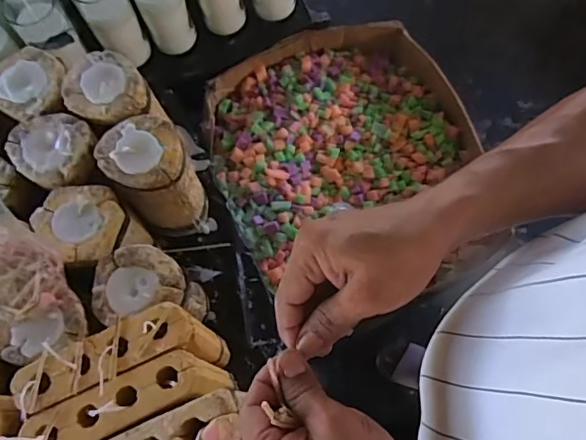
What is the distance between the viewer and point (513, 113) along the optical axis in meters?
1.536

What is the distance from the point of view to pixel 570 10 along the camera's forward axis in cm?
158.2

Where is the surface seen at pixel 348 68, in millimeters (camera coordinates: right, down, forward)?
(96, -250, 881)

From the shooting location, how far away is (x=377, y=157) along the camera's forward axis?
0.823 m

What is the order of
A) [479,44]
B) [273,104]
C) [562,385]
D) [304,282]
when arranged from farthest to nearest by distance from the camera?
[479,44] > [273,104] > [304,282] > [562,385]

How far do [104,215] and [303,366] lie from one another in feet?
1.108

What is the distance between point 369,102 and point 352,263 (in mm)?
591

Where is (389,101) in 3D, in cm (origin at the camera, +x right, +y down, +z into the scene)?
(16.1, -19.3, 86.0)

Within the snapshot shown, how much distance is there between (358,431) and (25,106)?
1.753ft

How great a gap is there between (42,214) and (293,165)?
0.368 meters

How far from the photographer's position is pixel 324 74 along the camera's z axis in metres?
0.865

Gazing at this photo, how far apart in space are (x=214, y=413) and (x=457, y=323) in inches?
8.66

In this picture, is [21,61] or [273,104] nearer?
[21,61]

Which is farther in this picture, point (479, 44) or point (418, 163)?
point (479, 44)

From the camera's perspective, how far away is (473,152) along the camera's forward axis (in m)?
0.812

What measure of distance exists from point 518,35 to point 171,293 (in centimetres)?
156.0

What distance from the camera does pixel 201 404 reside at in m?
0.437

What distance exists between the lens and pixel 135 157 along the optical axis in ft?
1.908

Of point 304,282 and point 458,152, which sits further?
point 458,152

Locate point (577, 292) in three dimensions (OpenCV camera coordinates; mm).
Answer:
(145, 37, 252)

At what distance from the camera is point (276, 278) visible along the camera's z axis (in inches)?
29.74

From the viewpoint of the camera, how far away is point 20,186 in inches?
23.48

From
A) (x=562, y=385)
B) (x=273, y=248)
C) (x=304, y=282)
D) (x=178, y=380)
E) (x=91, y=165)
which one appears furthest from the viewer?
(x=273, y=248)
